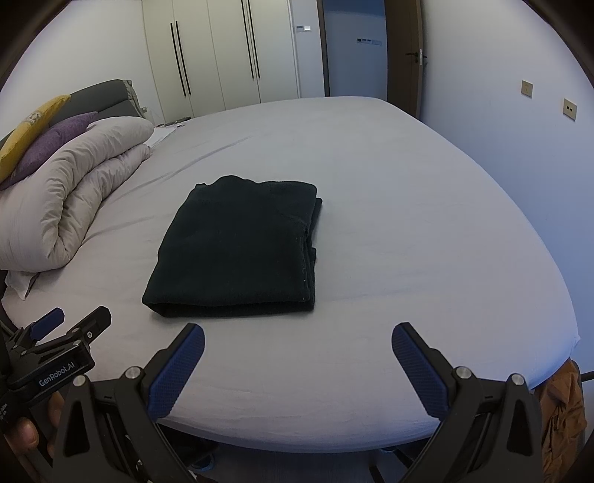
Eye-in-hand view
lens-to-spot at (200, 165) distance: 62.1 centimeters
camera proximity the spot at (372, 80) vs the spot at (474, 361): the spot at (474, 361)
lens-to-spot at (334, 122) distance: 74.3 centimeters
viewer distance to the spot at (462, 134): 127.2 centimeters
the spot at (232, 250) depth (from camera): 29.5 centimeters
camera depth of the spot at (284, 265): 26.5 centimeters
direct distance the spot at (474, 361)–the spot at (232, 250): 32.4 centimeters
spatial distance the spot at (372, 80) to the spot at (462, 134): 162.6 centimeters
